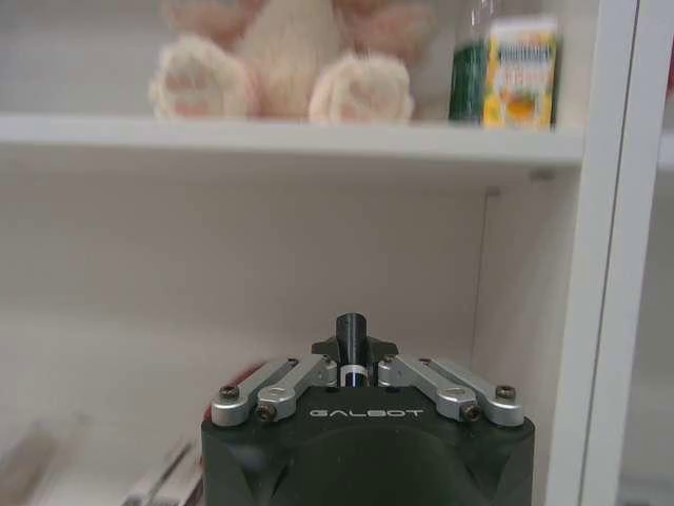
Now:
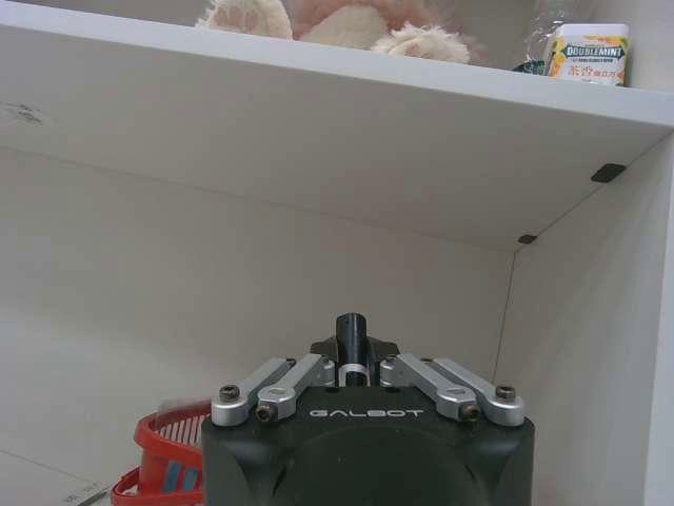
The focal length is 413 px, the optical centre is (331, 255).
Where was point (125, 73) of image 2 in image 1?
[104, 154]
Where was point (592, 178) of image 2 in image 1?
[529, 175]
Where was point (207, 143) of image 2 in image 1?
[189, 171]
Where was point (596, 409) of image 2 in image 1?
[533, 372]
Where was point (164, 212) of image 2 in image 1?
[164, 211]
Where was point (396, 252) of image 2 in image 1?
[379, 212]
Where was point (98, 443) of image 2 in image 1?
[171, 407]
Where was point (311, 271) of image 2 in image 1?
[307, 242]
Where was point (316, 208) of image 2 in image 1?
[299, 186]
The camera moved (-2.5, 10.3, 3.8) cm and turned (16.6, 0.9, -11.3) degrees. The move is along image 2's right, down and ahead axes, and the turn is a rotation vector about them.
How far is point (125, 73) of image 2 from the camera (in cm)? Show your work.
In image 1: (104, 154)
Lens distortion: small
Corrected for the turn = (104, 154) rotated by (-16.6, -0.9, 11.3) degrees = (117, 233)
Shift in y = 233 - 73 = 160 px
Pixels from centre = 233 - 255 = -22 px
Depth = (focal length · move down - pixels from centre · move ahead) / shift = (413 · 10.3 - (-22) · 3.8) / 160 = (4253.9 - (-83.6)) / 160 = 4337.5 / 160 = 27.1 cm
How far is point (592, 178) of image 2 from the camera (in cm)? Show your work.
In image 1: (529, 175)
Lens distortion: small
Corrected for the turn = (529, 175) rotated by (-16.6, -0.9, 11.3) degrees = (521, 335)
Shift in y = 335 - 178 = 157 px
Pixels from centre = 335 - 255 = 80 px
Depth = (focal length · move down - pixels from centre · move ahead) / shift = (413 · 10.3 - 80 · 3.8) / 157 = (4253.9 - 304) / 157 = 3949.9 / 157 = 25.2 cm
